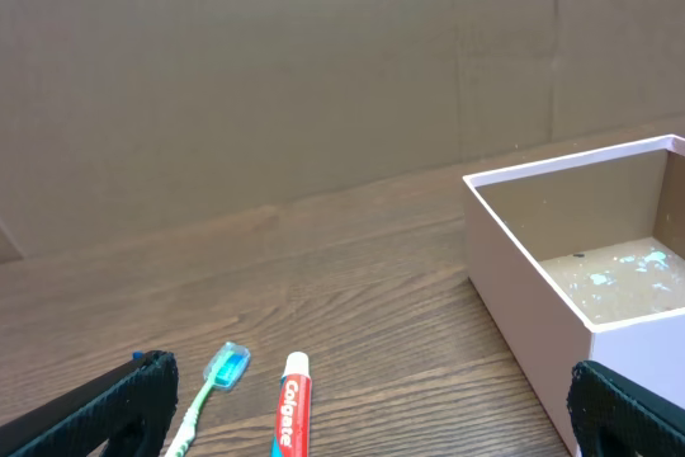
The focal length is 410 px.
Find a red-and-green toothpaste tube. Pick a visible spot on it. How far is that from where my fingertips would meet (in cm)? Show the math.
Where the fingertips would meet: at (369, 376), depth ≈ 9.5 cm
Red-and-green toothpaste tube: at (296, 414), depth ≈ 26.9 cm
Ahead = object depth - fingertip depth = 26.9 - 9.5 = 17.4 cm
Right of the fingertips ≈ -5.0 cm
Down from the fingertips ≈ 8.7 cm
Total distance = √(ahead² + right² + down²) = √(17.4² + (-5.0)² + 8.7²) = 20.1 cm
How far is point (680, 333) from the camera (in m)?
0.18
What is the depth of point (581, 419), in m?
0.09
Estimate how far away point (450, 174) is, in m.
0.60
